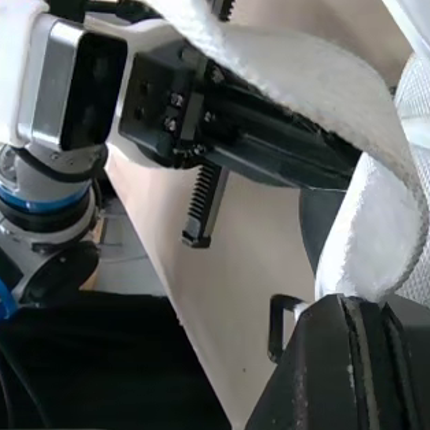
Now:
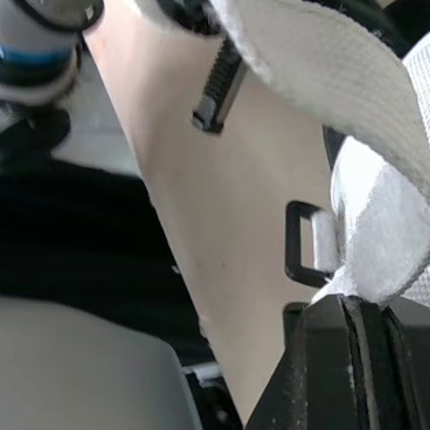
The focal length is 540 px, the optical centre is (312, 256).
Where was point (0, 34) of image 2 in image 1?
[25, 190]
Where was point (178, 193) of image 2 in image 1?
[198, 305]
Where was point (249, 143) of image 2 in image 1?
[249, 249]
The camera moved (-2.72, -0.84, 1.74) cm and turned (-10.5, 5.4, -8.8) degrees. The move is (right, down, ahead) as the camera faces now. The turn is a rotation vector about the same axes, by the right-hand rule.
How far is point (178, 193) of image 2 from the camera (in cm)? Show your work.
Same point in image 1: (198, 305)
Lens distortion: small
Without the rotation = (198, 305) rotated by (10.5, -5.4, 8.8) degrees = (145, 183)
Shift in x = 145 - 178 = -33 px
Pixels from centre = 145 - 312 = -167 px
Depth = (focal length * move right - pixels from centre * move ahead) / shift = (540 * (-2.72) - (-167) * 1.74) / (-33) = (-1468.8 - (-290.58)) / (-33) = -1178.22 / (-33) = 35.7 cm
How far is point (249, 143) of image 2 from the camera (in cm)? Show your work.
Same point in image 1: (249, 249)
Lens distortion: small
Without the rotation = (249, 249) rotated by (10.5, -5.4, 8.8) degrees = (205, 134)
Shift in x = 205 - 249 = -44 px
Pixels from centre = 205 - 312 = -107 px
Depth = (focal length * move right - pixels from centre * move ahead) / shift = (540 * (-2.72) - (-107) * 1.74) / (-44) = (-1468.8 - (-186.18)) / (-44) = -1282.62 / (-44) = 29.2 cm
